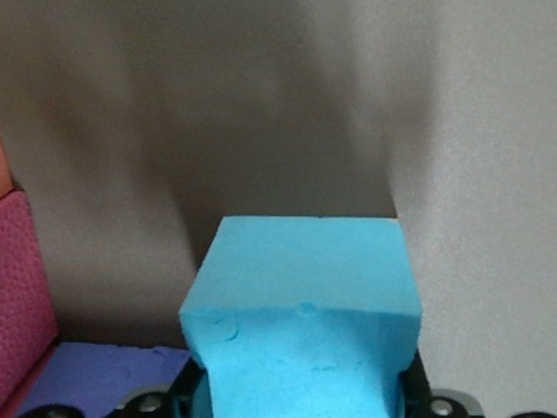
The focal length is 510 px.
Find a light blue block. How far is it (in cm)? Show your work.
Location: (301, 311)
Opposite edges: (191, 350), (414, 350)
Apparent size = 414 - 191 = 223 px
Physical size ≈ 5.8 cm
Depth = focal length × physical size / apparent size = 510 × 5.8 / 223 = 13.3 cm
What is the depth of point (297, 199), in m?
0.175
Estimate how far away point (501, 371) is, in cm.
20.8
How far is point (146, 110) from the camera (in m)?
0.162
